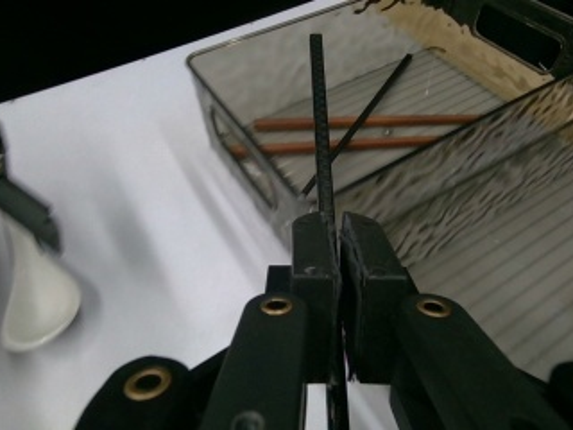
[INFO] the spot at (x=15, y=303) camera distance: 23.3 cm.
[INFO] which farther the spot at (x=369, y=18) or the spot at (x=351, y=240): The spot at (x=369, y=18).
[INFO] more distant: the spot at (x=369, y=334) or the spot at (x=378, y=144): The spot at (x=378, y=144).
